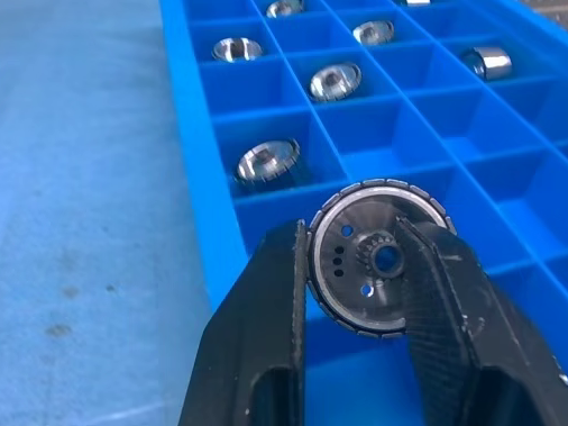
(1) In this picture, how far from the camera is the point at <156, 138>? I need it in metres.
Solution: 0.270m
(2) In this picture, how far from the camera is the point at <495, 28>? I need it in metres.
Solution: 0.295m
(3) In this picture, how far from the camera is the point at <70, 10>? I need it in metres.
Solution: 0.399m
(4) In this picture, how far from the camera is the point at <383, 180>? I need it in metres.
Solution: 0.102m
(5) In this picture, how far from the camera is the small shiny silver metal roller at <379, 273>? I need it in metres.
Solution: 0.097m
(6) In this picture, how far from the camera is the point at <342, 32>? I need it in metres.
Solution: 0.299m
